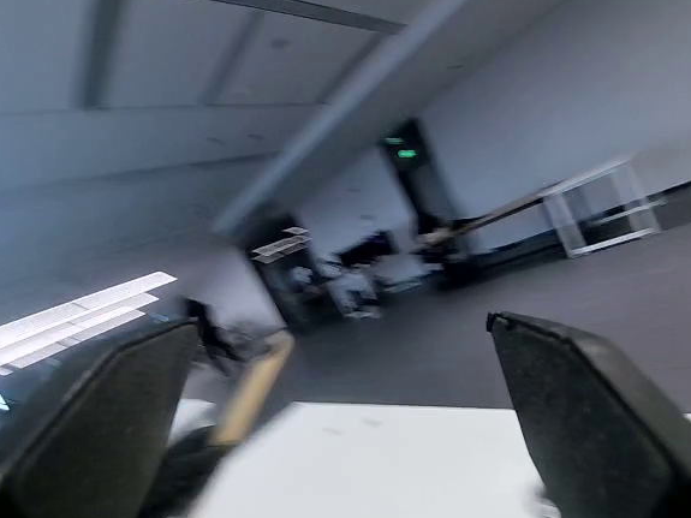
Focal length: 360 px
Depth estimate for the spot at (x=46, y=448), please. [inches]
1.9
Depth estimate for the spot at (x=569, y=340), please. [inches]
2.6
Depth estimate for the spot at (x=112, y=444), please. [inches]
2.5
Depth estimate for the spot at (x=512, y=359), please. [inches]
3.4
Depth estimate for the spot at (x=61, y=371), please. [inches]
2.5
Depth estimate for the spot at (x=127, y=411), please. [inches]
2.6
